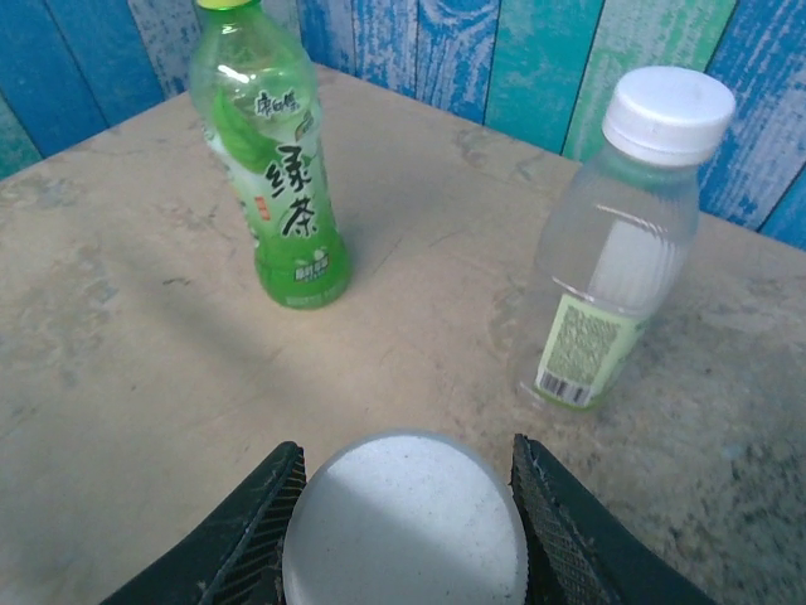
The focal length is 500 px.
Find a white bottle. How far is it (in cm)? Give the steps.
Position in the image: (617, 240)
Edges: (557, 208), (679, 269)
Apparent size = √((679 - 557)² + (269 - 208)²) = 136 px
Actual size ≈ 5.7 cm
Distance = focal length · actual size / apparent size = 500 · 5.7 / 136 = 21.0 cm
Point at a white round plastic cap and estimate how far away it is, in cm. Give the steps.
Position in the image: (407, 519)
Edges: (292, 518), (519, 518)
Apparent size = 519 - 292 = 227 px
Actual size ≈ 3.6 cm
Distance = focal length · actual size / apparent size = 500 · 3.6 / 227 = 7.9 cm
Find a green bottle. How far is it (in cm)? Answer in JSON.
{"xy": [253, 76], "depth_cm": 23.7}
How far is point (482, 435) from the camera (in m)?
0.302
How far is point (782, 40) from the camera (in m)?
0.345
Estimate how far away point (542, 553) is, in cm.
8.0
